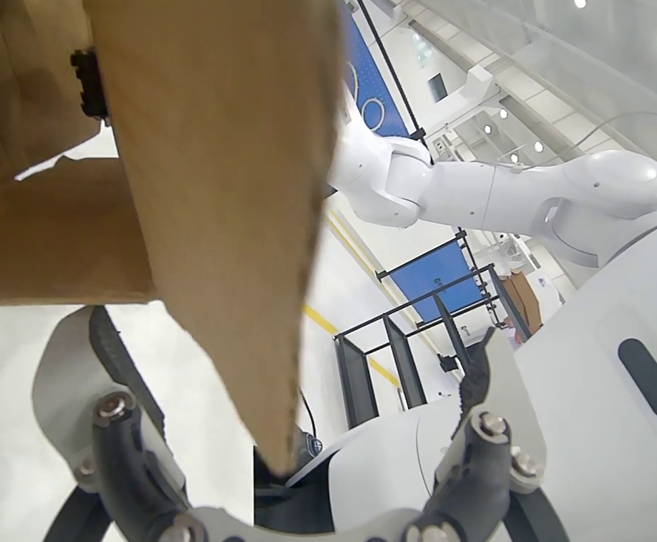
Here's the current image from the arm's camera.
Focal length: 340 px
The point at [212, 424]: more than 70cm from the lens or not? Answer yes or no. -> No
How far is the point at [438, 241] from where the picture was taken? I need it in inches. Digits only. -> 163.1
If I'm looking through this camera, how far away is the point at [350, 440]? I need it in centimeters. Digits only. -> 55.8
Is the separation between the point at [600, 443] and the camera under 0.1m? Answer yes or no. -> No
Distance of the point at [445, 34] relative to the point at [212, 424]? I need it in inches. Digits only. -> 248.8
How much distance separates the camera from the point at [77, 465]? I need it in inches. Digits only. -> 2.7
